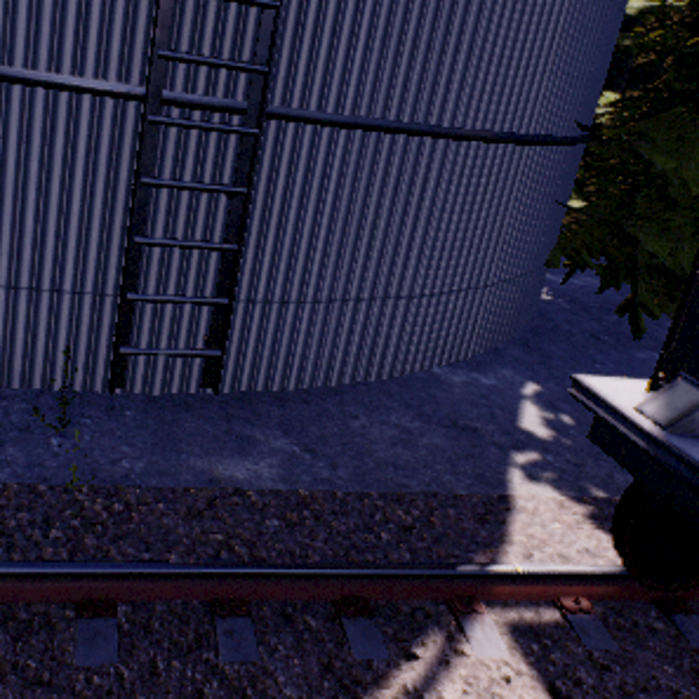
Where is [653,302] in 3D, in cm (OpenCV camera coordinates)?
(423, -75, 1154)

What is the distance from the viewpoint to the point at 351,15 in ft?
21.3

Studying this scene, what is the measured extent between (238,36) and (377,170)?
1989mm

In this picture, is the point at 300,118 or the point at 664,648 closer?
the point at 664,648

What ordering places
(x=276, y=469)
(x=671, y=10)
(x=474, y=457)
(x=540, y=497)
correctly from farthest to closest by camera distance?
(x=671, y=10)
(x=474, y=457)
(x=540, y=497)
(x=276, y=469)

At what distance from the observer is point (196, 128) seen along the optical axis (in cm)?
589

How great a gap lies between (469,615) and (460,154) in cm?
478

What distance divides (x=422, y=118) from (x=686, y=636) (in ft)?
15.7

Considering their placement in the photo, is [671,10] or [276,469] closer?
[276,469]

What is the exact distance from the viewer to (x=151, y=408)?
6876mm

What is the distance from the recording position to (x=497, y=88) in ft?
26.5

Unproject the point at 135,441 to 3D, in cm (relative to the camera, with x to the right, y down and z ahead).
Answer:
(-183, 76, 630)

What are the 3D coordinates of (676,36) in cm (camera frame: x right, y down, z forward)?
(487, -479, 1186)

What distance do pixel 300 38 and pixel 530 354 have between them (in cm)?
580

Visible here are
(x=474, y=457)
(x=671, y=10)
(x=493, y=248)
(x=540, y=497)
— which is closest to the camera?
(x=540, y=497)

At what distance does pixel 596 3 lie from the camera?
9130mm

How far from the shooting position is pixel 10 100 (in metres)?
5.59

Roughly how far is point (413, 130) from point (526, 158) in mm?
2183

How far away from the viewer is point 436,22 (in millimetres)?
7086

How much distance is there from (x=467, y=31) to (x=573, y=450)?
4299 millimetres

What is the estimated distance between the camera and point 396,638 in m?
4.76

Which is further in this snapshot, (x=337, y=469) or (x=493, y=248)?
(x=493, y=248)

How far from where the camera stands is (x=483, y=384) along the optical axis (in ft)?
30.3
